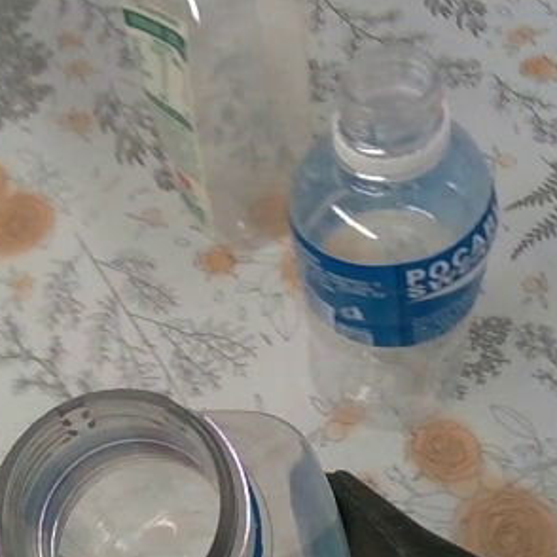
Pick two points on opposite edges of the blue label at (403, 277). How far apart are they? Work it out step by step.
Real size ≈ 5.5 cm
Opposite edges: (307, 293), (485, 264)
Size in the image = sqrt((485 - 307)^2 + (293 - 264)^2) = 180 px
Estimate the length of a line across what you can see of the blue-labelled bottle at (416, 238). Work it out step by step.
Real size ≈ 6.0 cm
Opposite edges: (291, 208), (486, 256)
Size in the image = sqrt((486 - 291)^2 + (256 - 208)^2) = 201 px
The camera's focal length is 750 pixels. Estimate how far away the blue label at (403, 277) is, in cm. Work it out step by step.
Distance = focal length * real size / size in the image = 750 * 5.5 / 180 = 22.9 cm
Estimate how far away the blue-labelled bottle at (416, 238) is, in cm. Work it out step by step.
Distance = focal length * real size / size in the image = 750 * 6.0 / 201 = 22.4 cm
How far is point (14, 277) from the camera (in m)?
0.391
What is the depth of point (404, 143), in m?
0.195
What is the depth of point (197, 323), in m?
0.356
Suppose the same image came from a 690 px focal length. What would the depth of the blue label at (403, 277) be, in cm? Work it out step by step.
Distance = focal length * real size / size in the image = 690 * 5.5 / 180 = 21.1 cm
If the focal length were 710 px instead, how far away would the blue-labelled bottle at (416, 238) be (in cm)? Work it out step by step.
Distance = focal length * real size / size in the image = 710 * 6.0 / 201 = 21.2 cm
